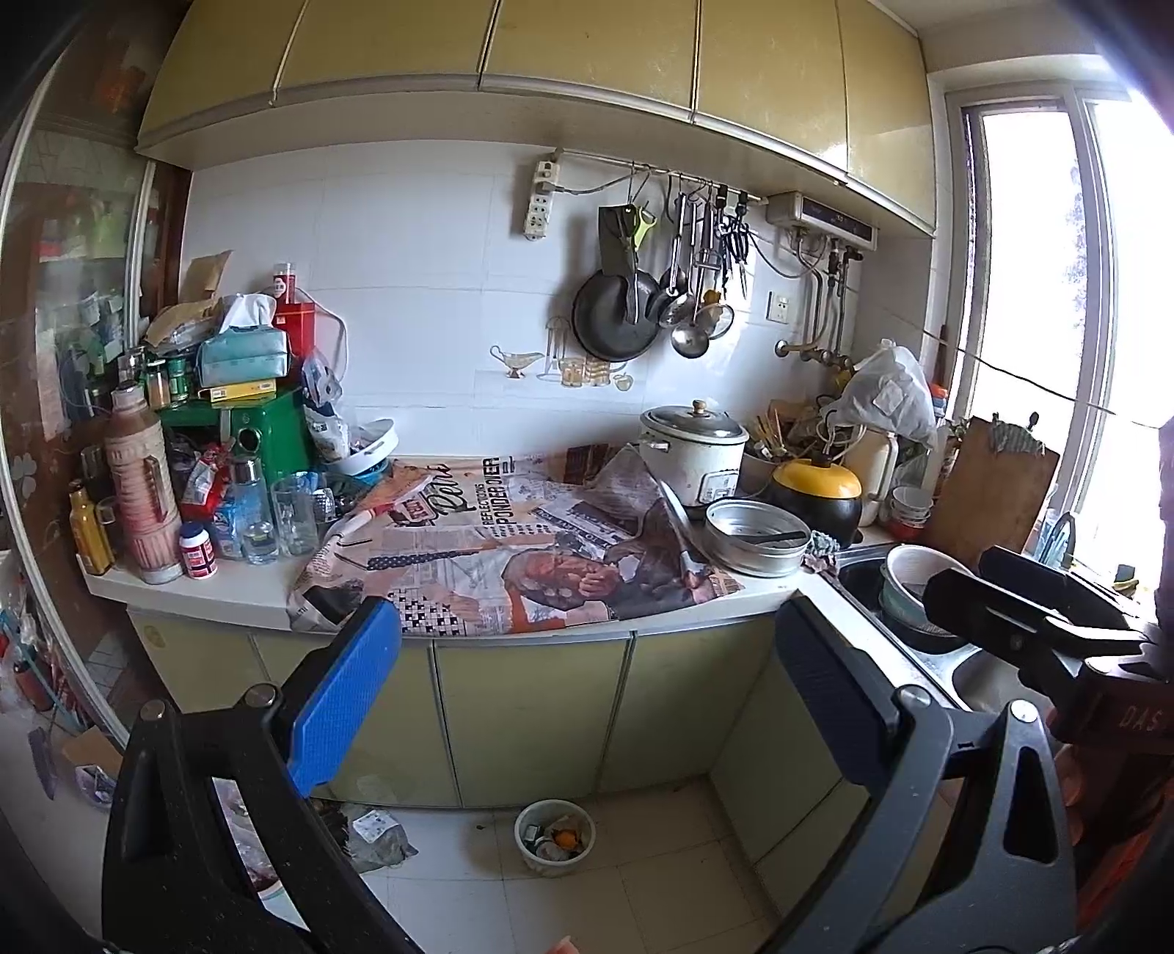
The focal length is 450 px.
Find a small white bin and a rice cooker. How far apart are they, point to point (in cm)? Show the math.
Small white bin: pixel (556, 837), depth: about 77.2 cm
Rice cooker: pixel (693, 452), depth: about 90.4 cm
Gap across the image: about 90.8 cm
Depth gap = 90.4 - 77.2 = 13.2 cm
Straight-line distance = sqrt(gap across the image^2 + depth gap^2) = sqrt(90.8^2 + 13.2^2) = 91.8 cm
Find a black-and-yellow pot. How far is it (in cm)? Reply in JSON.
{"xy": [815, 491], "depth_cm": 89.7}
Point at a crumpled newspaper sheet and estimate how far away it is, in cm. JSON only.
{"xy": [527, 550], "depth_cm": 79.7}
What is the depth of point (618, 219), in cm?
89.2
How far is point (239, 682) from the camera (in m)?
0.57
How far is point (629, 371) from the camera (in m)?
1.12
